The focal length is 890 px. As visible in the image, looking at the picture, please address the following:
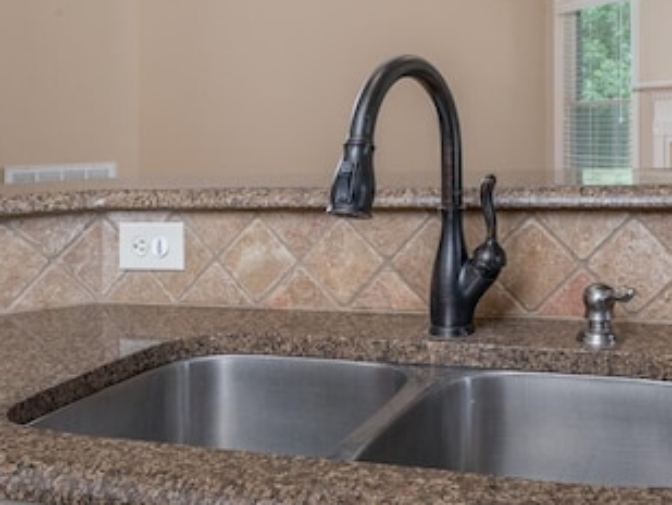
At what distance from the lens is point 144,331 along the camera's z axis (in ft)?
4.22

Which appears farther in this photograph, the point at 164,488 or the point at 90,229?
the point at 90,229

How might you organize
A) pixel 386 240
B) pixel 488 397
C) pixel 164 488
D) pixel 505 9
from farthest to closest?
pixel 505 9 → pixel 386 240 → pixel 488 397 → pixel 164 488

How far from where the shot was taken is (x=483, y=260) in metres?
1.13

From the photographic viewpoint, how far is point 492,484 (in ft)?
2.30

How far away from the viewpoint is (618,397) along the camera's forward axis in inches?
41.6

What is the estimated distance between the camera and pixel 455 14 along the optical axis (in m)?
5.63

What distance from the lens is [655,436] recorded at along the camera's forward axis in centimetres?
103

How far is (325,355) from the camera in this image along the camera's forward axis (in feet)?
3.95

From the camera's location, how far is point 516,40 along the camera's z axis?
586cm

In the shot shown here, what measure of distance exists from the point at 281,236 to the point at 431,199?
25cm

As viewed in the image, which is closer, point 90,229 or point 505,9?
point 90,229

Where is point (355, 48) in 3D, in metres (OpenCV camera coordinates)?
(0.12, -1.23, 5.33)

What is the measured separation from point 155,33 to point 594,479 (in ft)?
13.6

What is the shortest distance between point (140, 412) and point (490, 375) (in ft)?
1.46

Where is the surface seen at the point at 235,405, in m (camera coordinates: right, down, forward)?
(-0.13, 0.20, 1.25)

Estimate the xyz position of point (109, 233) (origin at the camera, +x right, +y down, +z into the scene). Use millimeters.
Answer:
(-354, -33, 1481)

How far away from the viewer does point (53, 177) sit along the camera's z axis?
4315 millimetres

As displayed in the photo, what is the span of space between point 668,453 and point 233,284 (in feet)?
2.29

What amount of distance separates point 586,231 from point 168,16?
3.95 meters

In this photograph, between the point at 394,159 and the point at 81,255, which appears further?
the point at 394,159

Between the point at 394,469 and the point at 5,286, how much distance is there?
2.91 ft

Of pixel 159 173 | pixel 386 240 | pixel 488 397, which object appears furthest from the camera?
pixel 159 173
